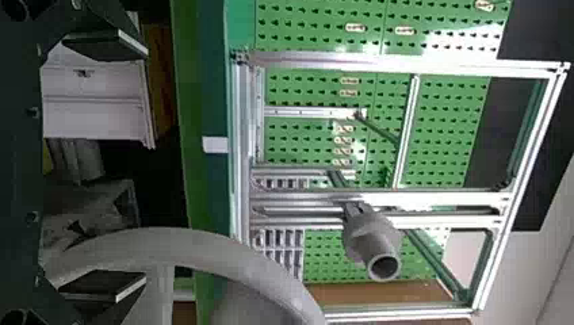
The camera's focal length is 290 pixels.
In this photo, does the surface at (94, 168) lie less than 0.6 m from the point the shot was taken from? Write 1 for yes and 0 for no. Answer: 0
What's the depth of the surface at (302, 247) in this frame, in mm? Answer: 1253 mm
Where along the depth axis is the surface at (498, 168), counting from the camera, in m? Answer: 1.474 m
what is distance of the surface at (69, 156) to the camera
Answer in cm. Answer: 111.8 cm
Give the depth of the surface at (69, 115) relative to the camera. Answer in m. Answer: 0.825 m
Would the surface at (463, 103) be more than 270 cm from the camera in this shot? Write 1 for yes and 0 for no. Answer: 0
